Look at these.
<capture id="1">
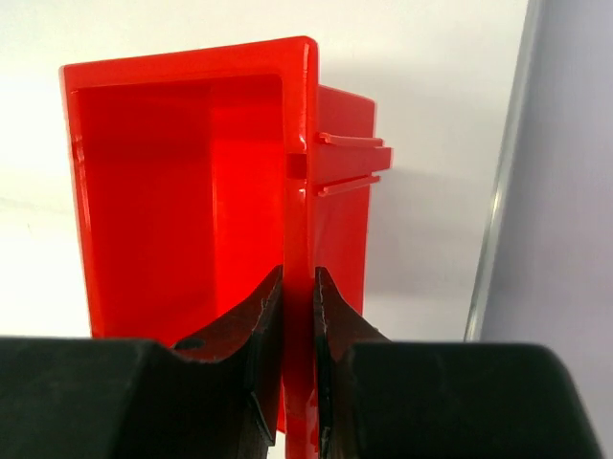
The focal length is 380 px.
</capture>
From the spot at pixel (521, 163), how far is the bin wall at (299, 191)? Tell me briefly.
345mm
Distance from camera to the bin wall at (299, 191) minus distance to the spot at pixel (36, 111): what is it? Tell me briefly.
I'd say -179mm.
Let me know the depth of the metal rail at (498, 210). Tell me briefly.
The depth is 364mm.
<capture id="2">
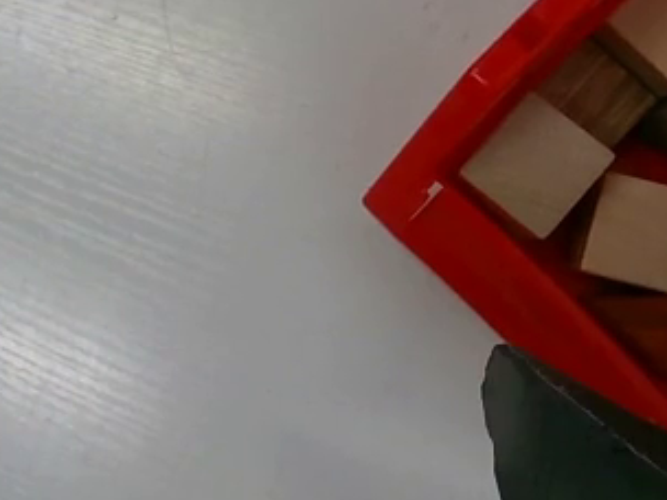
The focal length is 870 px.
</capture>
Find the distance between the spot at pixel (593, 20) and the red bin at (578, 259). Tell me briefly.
Looks like 68mm.
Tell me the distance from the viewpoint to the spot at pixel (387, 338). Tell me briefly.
289mm from the camera.
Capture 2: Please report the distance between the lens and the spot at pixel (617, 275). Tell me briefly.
The camera is 255mm from the spot at pixel (617, 275).
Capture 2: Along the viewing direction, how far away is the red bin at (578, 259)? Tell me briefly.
Approximately 259mm.
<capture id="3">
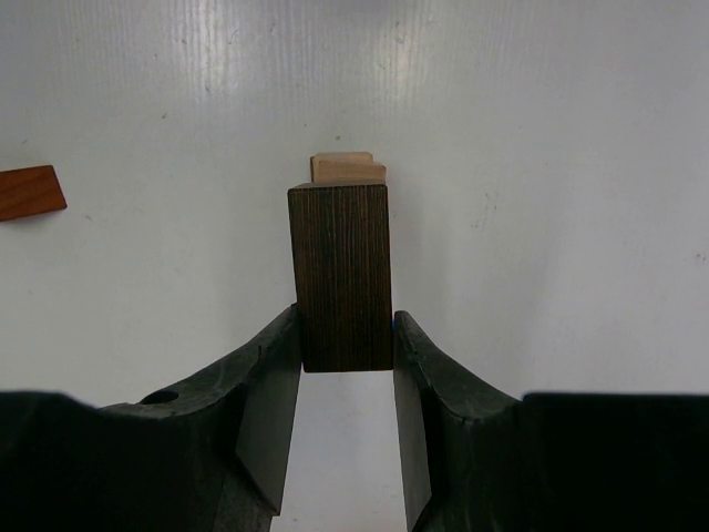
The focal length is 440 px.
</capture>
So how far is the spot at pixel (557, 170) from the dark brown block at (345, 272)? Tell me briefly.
About 227mm apart.
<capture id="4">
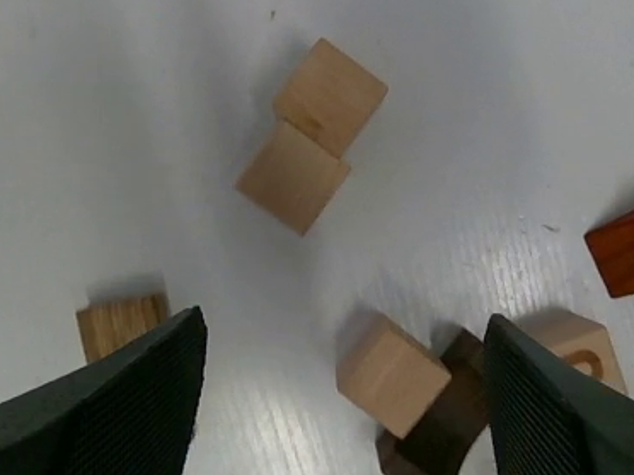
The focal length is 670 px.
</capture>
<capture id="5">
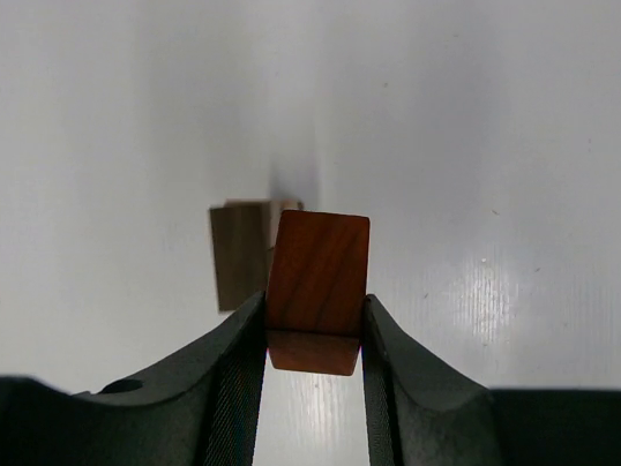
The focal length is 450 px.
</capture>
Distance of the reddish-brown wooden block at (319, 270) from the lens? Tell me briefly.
Approximately 141mm.
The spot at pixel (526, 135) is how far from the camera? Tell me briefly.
357mm.
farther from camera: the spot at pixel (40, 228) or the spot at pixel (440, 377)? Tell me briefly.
The spot at pixel (40, 228), it's more distant.
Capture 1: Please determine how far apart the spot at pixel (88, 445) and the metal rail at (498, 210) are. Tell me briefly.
Best guess: 390mm.
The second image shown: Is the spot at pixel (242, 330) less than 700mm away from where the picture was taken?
yes
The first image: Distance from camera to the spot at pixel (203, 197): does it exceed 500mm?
no
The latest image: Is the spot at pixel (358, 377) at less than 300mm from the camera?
no
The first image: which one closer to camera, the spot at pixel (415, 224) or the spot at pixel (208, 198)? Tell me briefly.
That would be the spot at pixel (208, 198).
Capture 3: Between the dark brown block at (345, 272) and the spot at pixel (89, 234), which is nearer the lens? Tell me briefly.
The dark brown block at (345, 272) is nearer the lens.
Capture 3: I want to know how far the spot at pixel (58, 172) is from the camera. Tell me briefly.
About 286mm from the camera.
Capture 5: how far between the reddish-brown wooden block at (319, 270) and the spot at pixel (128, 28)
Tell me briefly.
They're about 354mm apart.
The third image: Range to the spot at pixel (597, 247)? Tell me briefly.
I'd estimate 316mm.
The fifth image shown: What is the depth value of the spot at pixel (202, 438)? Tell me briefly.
Around 77mm.
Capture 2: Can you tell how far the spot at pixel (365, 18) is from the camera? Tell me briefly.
Its depth is about 290mm.
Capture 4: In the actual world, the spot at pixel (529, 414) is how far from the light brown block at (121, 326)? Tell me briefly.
About 181mm.
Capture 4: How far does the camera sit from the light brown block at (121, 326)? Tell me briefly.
Maybe 251mm.
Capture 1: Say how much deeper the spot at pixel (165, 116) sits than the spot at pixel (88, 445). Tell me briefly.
Around 157mm deeper.
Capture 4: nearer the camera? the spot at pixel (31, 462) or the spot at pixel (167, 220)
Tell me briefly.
The spot at pixel (31, 462) is closest.
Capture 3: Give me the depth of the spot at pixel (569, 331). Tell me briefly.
I'd say 335mm.
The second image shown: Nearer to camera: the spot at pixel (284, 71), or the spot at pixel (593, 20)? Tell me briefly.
Closer: the spot at pixel (593, 20)
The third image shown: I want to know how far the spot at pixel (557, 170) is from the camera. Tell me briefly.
The camera is 299mm from the spot at pixel (557, 170).
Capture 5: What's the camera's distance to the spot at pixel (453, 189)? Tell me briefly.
Estimated at 366mm.
